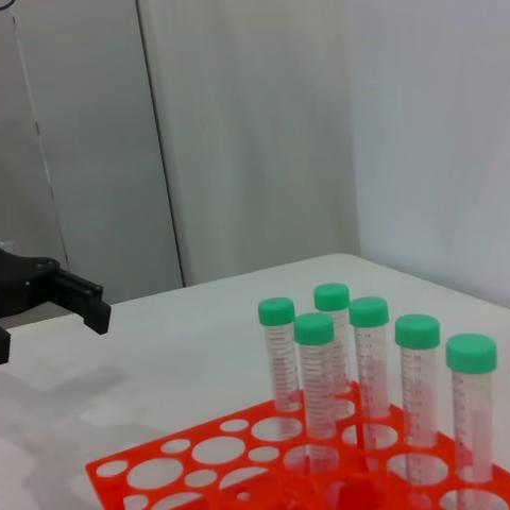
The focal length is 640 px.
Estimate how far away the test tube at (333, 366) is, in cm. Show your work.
True span ≈ 7.6 cm
Endpoints: (331, 284), (335, 416)
Apparent span = √((335 − 331)² + (416 − 284)²) = 132 px
Depth = focal length × true span / apparent span = 640 × 7.6 / 132 = 36.8 cm
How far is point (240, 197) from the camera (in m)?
1.467
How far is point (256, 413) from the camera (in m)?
0.383
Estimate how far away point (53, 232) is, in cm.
190.4
